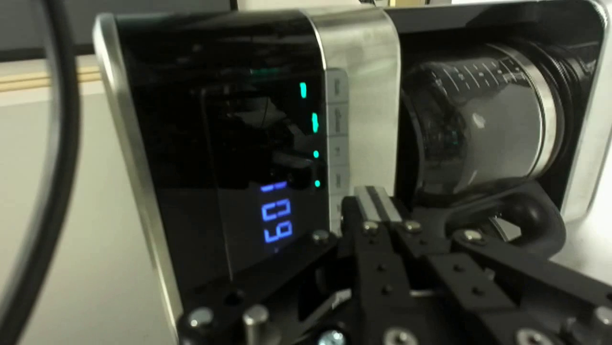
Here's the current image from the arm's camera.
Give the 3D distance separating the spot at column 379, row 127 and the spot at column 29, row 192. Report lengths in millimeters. 366 millimeters
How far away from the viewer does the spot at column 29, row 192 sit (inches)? 14.0 inches
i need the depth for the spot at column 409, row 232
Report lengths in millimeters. 127 millimeters
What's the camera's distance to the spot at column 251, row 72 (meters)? 0.143 meters
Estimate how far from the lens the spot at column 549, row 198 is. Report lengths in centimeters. 27.2 centimeters
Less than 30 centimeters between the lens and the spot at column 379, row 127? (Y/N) Y
